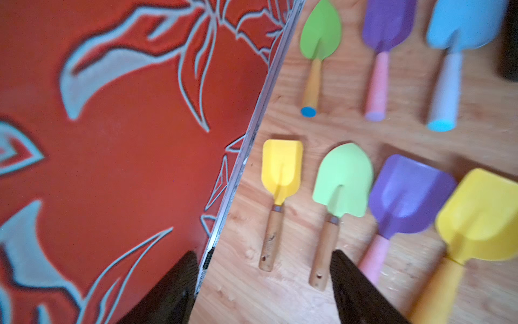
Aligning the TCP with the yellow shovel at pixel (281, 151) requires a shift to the right.
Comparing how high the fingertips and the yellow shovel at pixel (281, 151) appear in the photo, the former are lower.
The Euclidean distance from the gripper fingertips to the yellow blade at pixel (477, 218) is 26.8 cm.
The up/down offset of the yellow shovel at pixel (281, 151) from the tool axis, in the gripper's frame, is 4.2 cm down.
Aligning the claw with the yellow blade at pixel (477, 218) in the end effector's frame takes 24.4 cm right and 6.4 cm down.
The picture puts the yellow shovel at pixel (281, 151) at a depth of 30.6 cm.
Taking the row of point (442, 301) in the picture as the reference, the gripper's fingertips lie above it.
